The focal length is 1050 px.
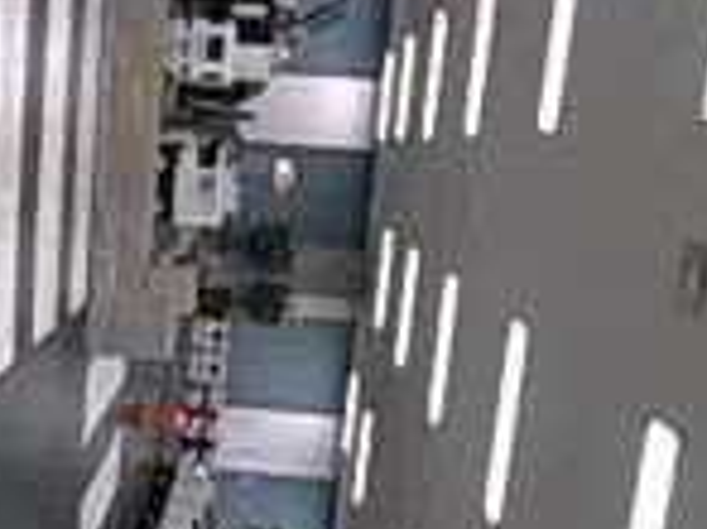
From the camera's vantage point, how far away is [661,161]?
473.0 cm

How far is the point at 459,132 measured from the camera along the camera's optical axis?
360.20 inches

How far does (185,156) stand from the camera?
8929 millimetres

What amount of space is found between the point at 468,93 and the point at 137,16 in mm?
3011

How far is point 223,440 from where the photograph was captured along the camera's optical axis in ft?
44.376

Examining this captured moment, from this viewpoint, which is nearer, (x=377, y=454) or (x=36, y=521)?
(x=36, y=521)

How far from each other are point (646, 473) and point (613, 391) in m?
0.666

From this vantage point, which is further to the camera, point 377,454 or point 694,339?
point 377,454

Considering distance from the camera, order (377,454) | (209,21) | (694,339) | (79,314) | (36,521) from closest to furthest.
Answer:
1. (694,339)
2. (36,521)
3. (79,314)
4. (209,21)
5. (377,454)

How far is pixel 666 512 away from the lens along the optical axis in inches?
165.32

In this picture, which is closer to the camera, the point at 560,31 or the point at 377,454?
the point at 560,31

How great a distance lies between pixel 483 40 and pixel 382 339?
4.411 m

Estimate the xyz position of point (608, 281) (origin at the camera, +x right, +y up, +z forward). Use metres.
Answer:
(1.140, -0.094, 5.193)

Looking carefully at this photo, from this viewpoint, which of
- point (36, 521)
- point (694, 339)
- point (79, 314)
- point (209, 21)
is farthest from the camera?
point (209, 21)

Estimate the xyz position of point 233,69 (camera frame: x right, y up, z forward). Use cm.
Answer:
(-108.4, 170.0, 930.6)

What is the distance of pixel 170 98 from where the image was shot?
9.300 m

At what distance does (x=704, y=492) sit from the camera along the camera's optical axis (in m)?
3.902

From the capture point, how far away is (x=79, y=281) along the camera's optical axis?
233.75 inches

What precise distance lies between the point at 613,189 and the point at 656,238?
66.2cm

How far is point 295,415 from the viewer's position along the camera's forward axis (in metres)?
13.500

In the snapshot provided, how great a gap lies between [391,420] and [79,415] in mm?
5040

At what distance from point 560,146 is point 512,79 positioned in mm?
1446

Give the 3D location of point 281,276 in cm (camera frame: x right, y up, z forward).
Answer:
(-94.6, -16.0, 1326.7)
